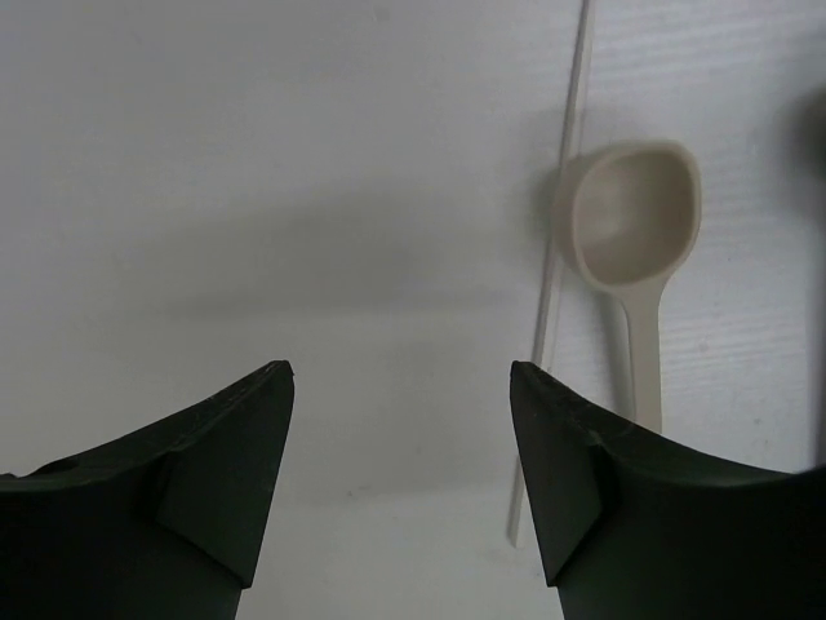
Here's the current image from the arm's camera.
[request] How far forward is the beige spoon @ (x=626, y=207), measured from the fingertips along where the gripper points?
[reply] ~60 mm
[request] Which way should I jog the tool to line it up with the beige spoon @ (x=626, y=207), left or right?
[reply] Right
